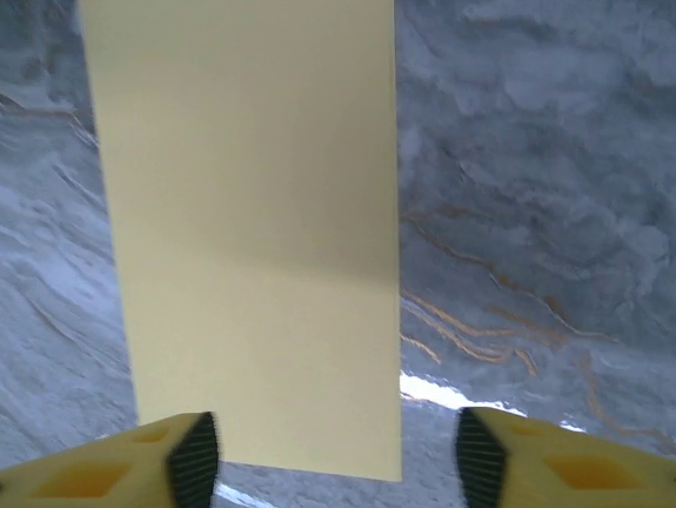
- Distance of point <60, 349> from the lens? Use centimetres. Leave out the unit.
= 17.5
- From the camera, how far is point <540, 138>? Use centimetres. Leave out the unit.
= 11.2
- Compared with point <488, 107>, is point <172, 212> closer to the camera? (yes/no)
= No.
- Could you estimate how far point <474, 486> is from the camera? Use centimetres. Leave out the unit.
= 9.0
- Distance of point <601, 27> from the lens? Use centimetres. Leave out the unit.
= 10.3
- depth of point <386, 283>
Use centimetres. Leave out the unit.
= 13.1
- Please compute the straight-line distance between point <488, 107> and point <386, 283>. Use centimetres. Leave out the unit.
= 5.3
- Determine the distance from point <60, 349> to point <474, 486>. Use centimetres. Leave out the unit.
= 15.9
